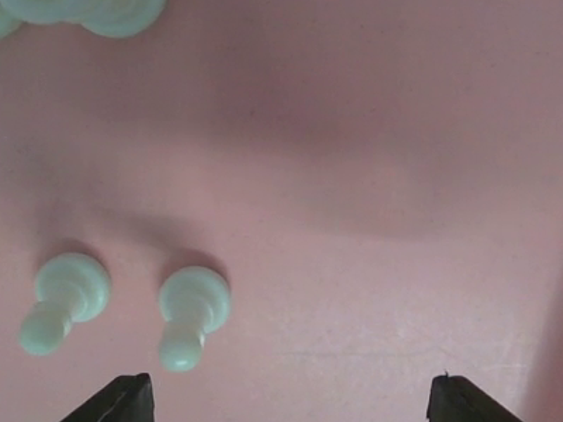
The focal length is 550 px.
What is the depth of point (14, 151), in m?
0.112
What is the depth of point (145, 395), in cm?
9.1
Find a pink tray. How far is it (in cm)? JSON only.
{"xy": [411, 96], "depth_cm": 10.9}
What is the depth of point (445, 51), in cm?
10.6
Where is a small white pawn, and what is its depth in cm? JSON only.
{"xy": [73, 280], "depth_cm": 11.7}
